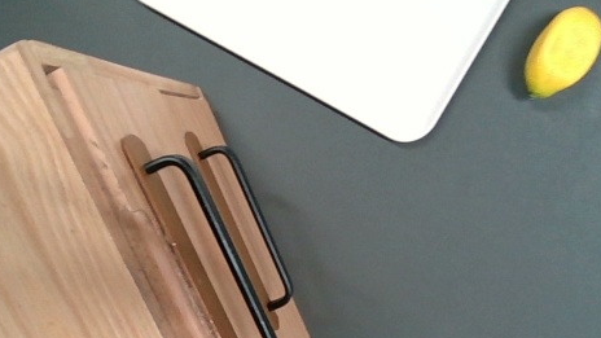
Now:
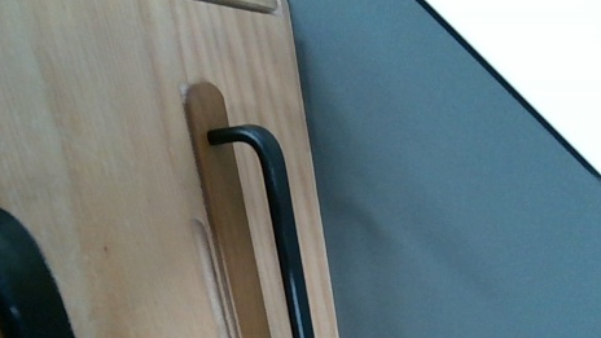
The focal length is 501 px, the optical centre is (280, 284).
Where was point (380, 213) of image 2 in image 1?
[286, 194]
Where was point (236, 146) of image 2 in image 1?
[208, 161]
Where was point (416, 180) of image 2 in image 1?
[301, 169]
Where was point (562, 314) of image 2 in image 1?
[400, 218]
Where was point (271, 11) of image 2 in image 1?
[197, 98]
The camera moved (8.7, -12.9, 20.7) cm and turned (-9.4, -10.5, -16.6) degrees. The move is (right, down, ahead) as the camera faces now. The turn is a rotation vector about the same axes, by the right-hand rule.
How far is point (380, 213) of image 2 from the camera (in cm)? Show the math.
Match in image 1: (286, 194)
Lens distortion: small
Corrected for the turn = (286, 194) rotated by (9.4, 10.5, 16.6) degrees = (420, 123)
Parallax in y = 123 - 213 = -90 px
Pixels from centre = 123 - 284 = -161 px
Depth = (focal length · move down - pixels from centre · move ahead) / parallax = (501 · (-12.9) - (-161) · 20.7) / (-90) = (-6462.9 - (-3332.7)) / (-90) = -3130.2 / (-90) = 34.8 cm
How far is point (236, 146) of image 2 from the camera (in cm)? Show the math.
Match in image 1: (208, 161)
Lens distortion: small
Corrected for the turn = (208, 161) rotated by (9.4, 10.5, 16.6) degrees = (350, 68)
Parallax in x = 350 - 236 = 114 px
Pixels from centre = 350 - 280 = 70 px
Depth = (focal length · move right - pixels from centre · move ahead) / parallax = (501 · 8.7 - 70 · 20.7) / 114 = (4358.7 - 1449) / 114 = 2909.7 / 114 = 25.5 cm
